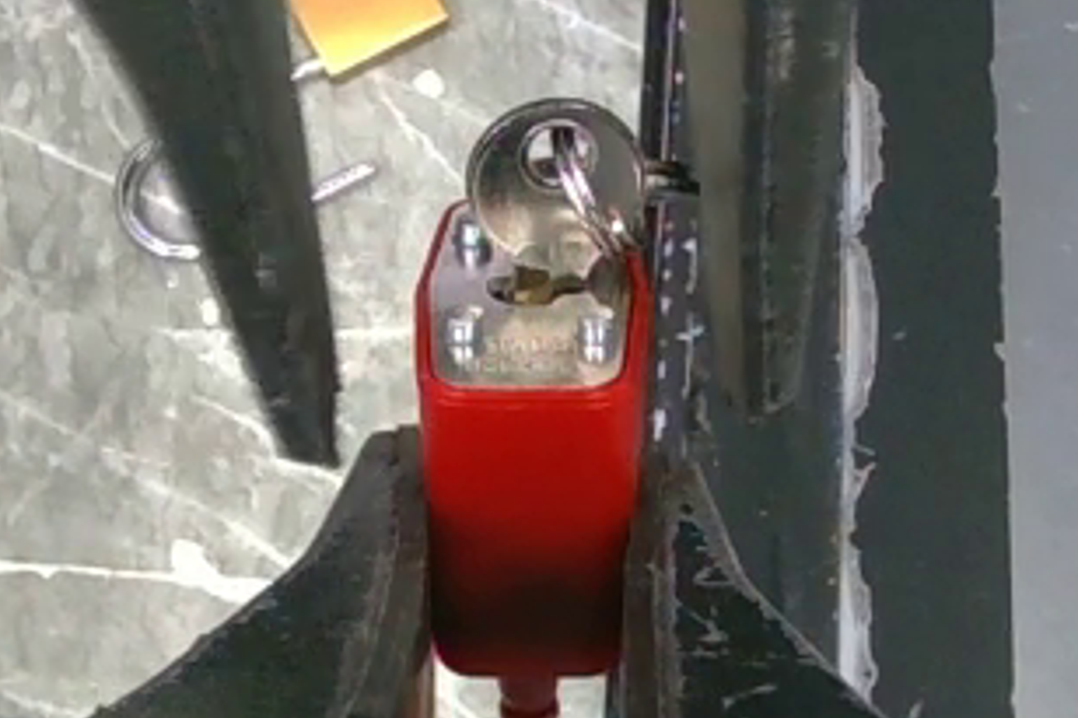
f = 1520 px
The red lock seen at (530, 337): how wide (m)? 0.017 m
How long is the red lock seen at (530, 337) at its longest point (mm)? 34 mm
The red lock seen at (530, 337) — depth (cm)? 11.9 cm
